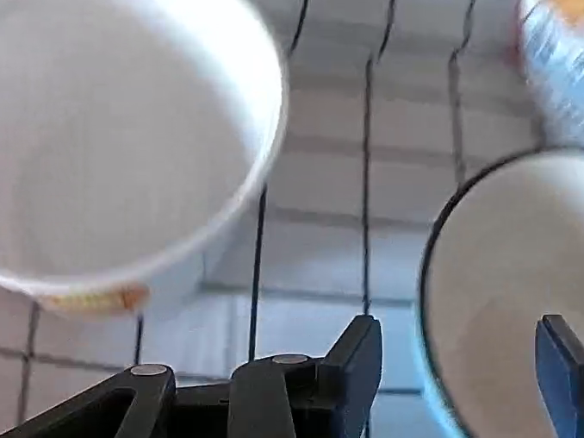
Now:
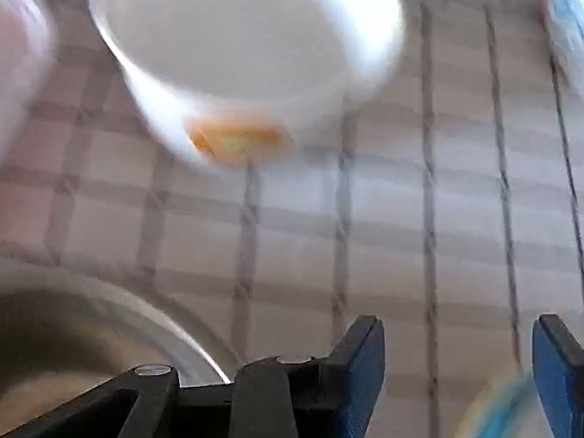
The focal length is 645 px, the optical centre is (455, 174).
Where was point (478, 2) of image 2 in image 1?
[431, 54]
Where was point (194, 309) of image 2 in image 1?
out of view
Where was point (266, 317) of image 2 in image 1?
out of view
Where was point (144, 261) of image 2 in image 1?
hidden
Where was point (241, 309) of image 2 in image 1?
out of view
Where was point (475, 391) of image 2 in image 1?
out of view
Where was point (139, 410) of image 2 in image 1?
on the gripper
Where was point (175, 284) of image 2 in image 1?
out of view
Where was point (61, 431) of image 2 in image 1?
on the gripper
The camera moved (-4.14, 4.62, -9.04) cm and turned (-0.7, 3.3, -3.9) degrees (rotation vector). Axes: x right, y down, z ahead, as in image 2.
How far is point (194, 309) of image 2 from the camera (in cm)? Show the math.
In image 1: out of view, so can't triangulate
Depth ≈ 27.3 cm
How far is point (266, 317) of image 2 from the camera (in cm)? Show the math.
In image 1: out of view, so can't triangulate
Depth ≈ 28.6 cm
